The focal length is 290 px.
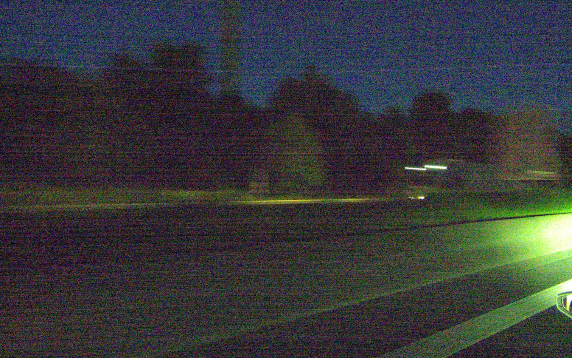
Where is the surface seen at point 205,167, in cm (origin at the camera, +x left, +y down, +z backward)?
(717, -113, -2551)

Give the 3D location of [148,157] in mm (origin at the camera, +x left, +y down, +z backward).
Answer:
(12979, -2064, -27264)

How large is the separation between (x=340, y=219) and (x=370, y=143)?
34.7 metres

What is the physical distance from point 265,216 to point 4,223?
119 inches

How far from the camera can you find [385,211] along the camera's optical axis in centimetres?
529

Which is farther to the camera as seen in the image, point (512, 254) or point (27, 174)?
point (27, 174)

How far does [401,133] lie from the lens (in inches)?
1660

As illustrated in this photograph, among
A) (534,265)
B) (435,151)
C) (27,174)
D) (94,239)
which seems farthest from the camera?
(435,151)

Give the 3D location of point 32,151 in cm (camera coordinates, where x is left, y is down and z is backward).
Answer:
(1594, -177, -1826)

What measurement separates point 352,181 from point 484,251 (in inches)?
1170

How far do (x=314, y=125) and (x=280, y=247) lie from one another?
30.3m

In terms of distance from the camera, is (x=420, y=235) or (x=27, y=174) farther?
(x=27, y=174)

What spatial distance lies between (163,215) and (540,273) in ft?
20.5

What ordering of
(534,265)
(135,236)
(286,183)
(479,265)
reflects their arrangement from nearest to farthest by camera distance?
(135,236) → (479,265) → (534,265) → (286,183)

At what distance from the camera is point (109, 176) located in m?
23.5

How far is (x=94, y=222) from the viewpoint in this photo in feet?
10.3

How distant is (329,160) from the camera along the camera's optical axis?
36889 mm

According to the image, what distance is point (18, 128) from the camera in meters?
20.7

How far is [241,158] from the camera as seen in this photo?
2888 cm

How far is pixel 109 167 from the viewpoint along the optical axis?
20.6 metres

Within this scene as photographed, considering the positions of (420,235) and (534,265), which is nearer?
(420,235)

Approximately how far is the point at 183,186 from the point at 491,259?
73.6ft

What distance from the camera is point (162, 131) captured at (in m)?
29.8
